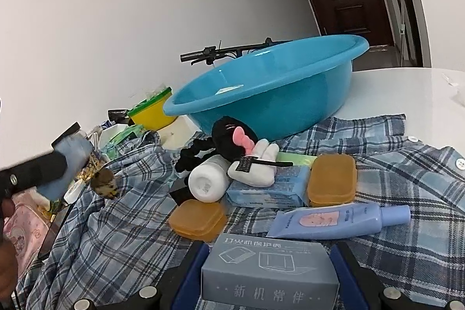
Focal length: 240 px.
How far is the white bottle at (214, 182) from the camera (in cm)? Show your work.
Actual size ≈ 3.7 cm
Edges: (199, 165), (224, 194)
Size in the image = sqrt((224 - 199)^2 + (194 - 165)^2) = 38 px
Depth = focal length * actual size / size in the image = 240 * 3.7 / 38 = 23.4 cm
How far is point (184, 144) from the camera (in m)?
0.456
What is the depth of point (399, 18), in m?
2.155
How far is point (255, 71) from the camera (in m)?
0.497
